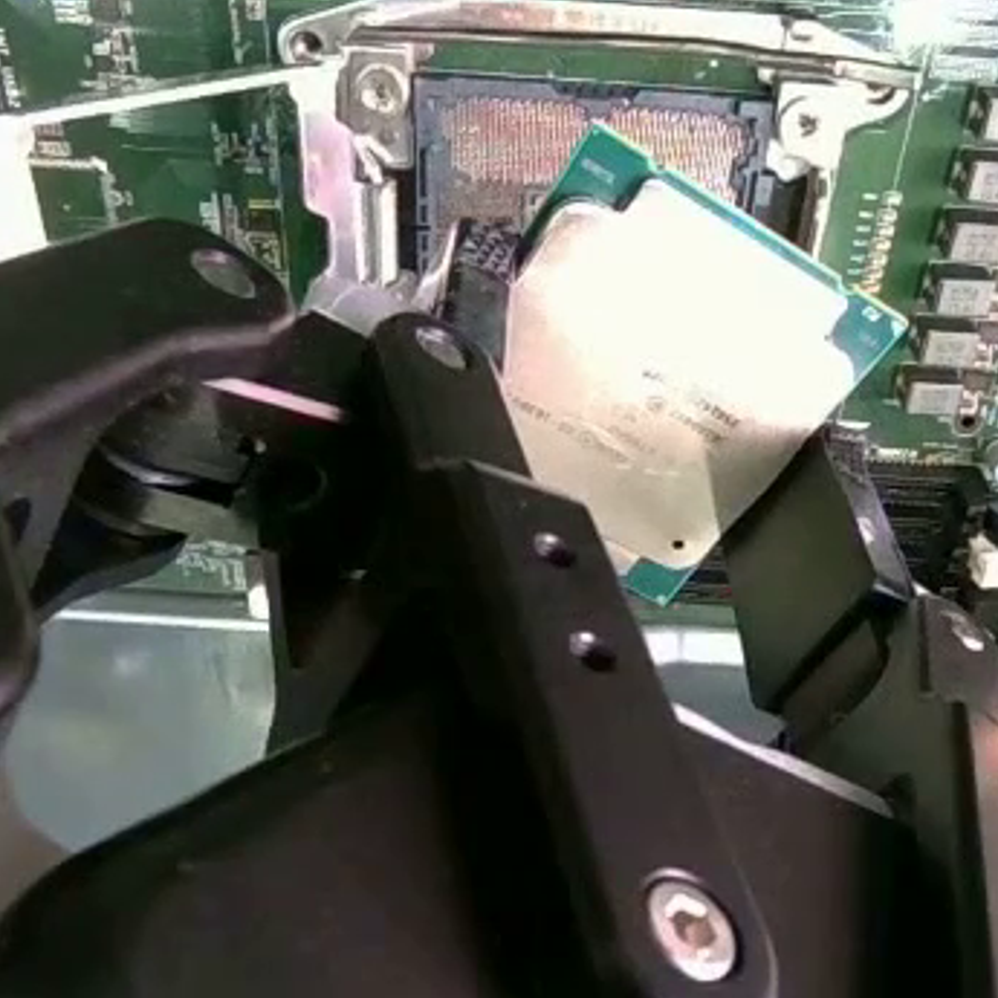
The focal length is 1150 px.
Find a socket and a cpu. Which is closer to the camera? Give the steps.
Socket: pixel (504, 143), depth ≈ 19.4 cm
Cpu: pixel (701, 360), depth ≈ 14.6 cm
Comparison: 14.6 < 19.4
Closer to the camera: cpu
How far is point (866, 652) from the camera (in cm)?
13.1
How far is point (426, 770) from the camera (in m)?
0.077
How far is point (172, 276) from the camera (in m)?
0.102
